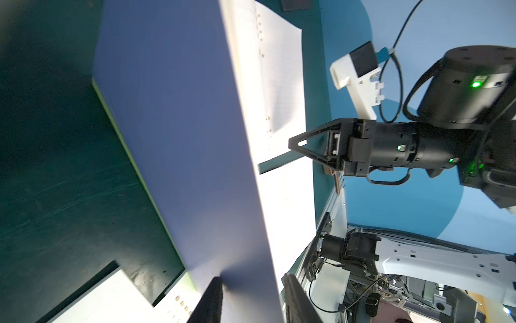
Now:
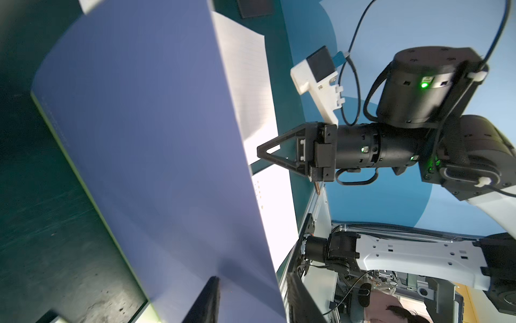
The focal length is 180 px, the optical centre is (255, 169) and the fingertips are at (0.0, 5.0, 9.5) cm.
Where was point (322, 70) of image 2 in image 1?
[365, 66]
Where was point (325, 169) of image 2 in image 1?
[359, 163]
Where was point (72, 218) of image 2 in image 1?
[134, 183]
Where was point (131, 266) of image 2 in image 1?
[170, 236]
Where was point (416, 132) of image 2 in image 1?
[459, 133]
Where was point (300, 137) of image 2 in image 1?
[334, 131]
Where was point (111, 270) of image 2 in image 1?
[158, 235]
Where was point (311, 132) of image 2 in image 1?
[346, 127]
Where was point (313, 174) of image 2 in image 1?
[346, 168]
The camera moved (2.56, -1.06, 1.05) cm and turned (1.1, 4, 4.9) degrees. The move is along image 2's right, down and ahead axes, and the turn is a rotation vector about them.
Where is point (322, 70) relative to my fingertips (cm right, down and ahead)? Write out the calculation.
In image 1: (365, 66)
Lens distortion: small
Without the rotation = (365, 66) rotated by (-1.1, -4, -4.9) degrees = (339, 66)
Parallax in x = 339 − 322 = 17 px
Pixels from centre = 339 − 255 = 84 px
Depth = (focal length × move right − pixels from centre × move ahead) / parallax = (180 × 2.56 − 84 × 1.05) / 17 = (460.8 − 88.2) / 17 = 372.6 / 17 = 21.9 cm
Right of the camera ≈ 8.2 cm
Down from the camera ≈ -11.3 cm
Offset = (right, down, depth) − fingertips = (8.2, -11.3, 21.9) − (0.0, 5.0, 9.5) = (8.2, -16.3, 12.4) cm
Between the fingers? no
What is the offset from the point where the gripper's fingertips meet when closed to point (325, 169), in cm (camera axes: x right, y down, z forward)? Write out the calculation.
In image 1: (359, 163)
Lens distortion: small
Without the rotation = (359, 163) rotated by (-1.1, -4, -4.9) degrees = (342, 159)
Parallax in x = 342 − 325 = 17 px
Pixels from centre = 342 − 255 = 87 px
Depth = (focal length × move right − pixels from centre × move ahead) / parallax = (180 × 2.56 − 87 × 1.05) / 17 = (460.8 − 91.35) / 17 = 369.45 / 17 = 21.7 cm
Right of the camera = (x − centre x) × depth / focal length = (325 − 255) × 21.7 / 180 = 8.4 cm
Down from the camera = (y − centre y) × depth / focal length = (169 − 169) × 21.7 / 180 = 0.0 cm
Offset = (right, down, depth) − fingertips = (8.4, 0.0, 21.7) − (0.0, 5.0, 9.5) = (8.4, -5.0, 12.2) cm
Between the fingers? no
